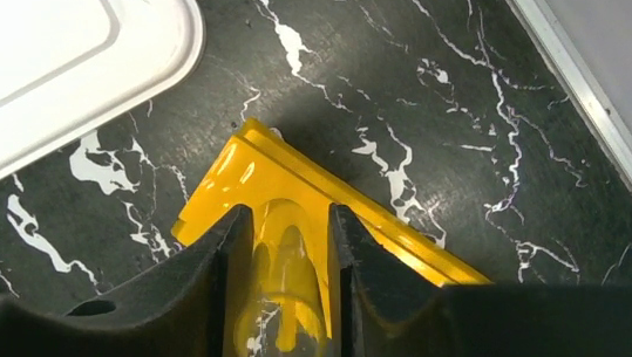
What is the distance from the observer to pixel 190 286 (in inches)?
3.33

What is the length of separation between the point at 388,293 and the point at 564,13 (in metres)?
0.251

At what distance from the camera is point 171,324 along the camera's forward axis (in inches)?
2.58

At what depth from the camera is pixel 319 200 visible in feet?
0.643

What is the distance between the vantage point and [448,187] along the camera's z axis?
288 millimetres

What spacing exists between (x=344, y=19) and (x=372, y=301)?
0.730 ft

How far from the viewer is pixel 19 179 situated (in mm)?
279

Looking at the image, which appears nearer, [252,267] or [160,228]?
[252,267]

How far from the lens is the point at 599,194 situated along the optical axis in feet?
0.957

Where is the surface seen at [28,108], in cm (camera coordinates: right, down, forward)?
(-15.0, -3.7, 26.3)

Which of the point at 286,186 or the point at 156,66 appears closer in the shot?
the point at 286,186

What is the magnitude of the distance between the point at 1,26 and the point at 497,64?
0.864ft

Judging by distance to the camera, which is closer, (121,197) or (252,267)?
(252,267)

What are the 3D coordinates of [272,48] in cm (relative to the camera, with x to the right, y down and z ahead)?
(-2.4, -7.1, 27.3)

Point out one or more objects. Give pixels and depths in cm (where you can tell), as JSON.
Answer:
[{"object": "yellow tube rack", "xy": [285, 180], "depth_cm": 19.4}, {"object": "clear test tube", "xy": [283, 297]}]

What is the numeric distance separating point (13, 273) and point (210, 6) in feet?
0.611

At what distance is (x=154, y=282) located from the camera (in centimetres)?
8.8

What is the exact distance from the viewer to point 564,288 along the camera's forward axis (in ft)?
0.114
